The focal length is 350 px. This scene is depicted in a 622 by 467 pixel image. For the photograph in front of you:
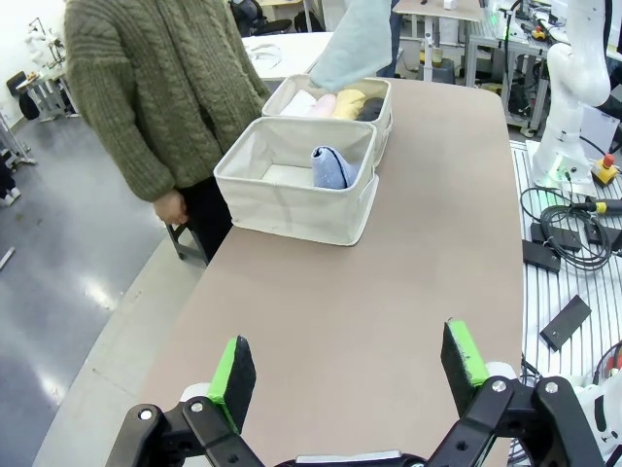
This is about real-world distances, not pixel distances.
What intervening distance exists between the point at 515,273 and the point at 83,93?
0.863 m

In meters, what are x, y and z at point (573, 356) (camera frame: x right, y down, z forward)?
(0.565, 0.254, 0.568)

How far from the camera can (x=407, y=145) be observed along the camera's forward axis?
84.9cm

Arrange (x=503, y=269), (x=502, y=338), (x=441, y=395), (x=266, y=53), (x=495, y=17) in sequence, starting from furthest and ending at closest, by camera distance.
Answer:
(x=495, y=17)
(x=266, y=53)
(x=503, y=269)
(x=502, y=338)
(x=441, y=395)

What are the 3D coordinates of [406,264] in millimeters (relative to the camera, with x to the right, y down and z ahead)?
(178, 49, 622)

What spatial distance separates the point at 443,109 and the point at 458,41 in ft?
6.591

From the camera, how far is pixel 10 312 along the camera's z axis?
1771 millimetres

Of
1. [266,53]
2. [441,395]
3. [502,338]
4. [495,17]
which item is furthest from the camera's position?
[495,17]

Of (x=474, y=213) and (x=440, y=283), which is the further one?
(x=474, y=213)

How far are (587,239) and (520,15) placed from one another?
8.559 ft

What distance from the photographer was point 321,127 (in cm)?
73.5

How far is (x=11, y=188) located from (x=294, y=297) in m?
3.653

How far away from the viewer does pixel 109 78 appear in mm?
525

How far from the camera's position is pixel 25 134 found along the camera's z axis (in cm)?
383.1

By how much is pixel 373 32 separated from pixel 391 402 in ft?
2.002

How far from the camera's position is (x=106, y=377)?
4.675 feet

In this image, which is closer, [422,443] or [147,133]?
[422,443]

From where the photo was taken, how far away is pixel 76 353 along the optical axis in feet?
5.062

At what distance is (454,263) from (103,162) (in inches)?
122.87

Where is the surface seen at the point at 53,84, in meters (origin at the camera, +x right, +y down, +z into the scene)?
(-3.302, -1.982, 3.393)

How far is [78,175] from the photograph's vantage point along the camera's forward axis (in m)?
2.703

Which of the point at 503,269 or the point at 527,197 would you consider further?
the point at 527,197

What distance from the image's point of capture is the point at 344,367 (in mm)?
516
